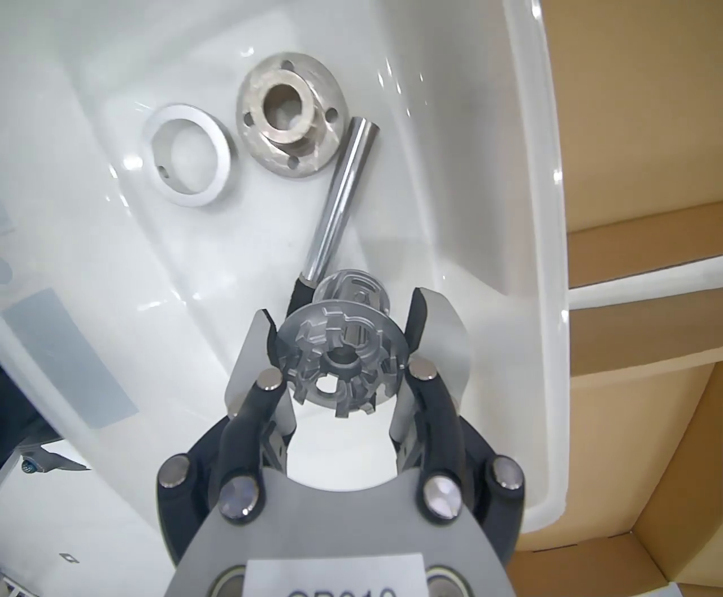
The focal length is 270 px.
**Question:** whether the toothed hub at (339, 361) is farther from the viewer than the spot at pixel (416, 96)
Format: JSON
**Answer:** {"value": false}

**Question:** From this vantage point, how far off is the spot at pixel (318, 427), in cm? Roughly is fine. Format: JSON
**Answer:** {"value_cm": 23}

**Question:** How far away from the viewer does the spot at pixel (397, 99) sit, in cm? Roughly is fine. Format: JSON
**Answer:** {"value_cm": 14}

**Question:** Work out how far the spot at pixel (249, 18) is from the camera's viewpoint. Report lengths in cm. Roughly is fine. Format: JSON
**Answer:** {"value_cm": 13}

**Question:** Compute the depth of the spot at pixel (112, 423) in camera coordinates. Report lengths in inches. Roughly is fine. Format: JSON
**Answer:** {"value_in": 9}

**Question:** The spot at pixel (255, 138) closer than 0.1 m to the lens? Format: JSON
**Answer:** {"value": false}

